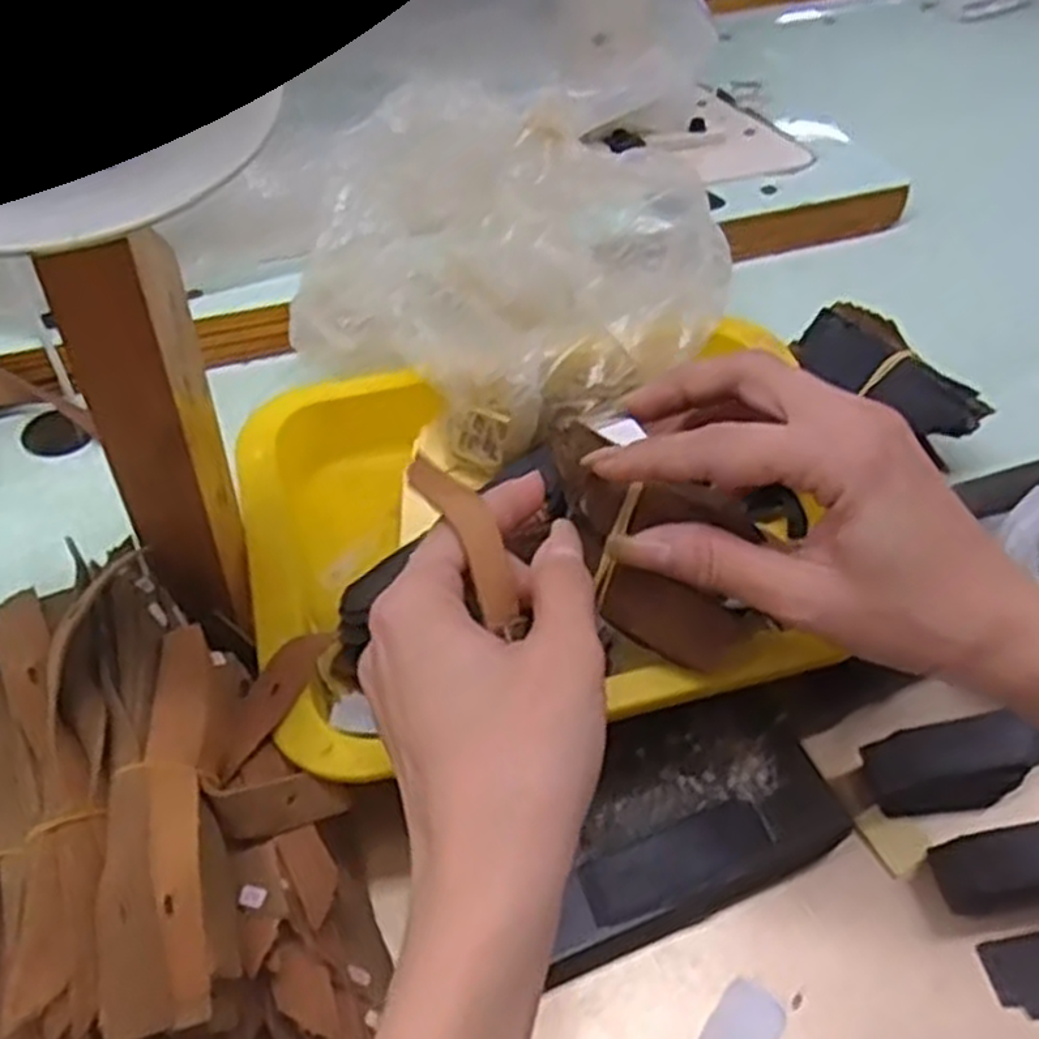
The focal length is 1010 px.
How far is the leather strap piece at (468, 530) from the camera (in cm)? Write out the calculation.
Opposite edges: (418, 455), (517, 639)
True size ≈ 6.4 cm
Apparent size = sqrt((517 - 418)^2 + (639 - 455)^2) = 209 px
Distance from the camera = focal length * true size / apparent size = 1010 * 6.4 / 209 = 30.9 cm
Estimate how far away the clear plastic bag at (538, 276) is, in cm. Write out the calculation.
Opposite edges: (328, 182), (720, 318)
True size ≈ 20.1 cm
Apparent size = sqrt((720 - 328)^2 + (318 - 182)^2) = 415 px
Distance from the camera = focal length * true size / apparent size = 1010 * 20.1 / 415 = 48.9 cm
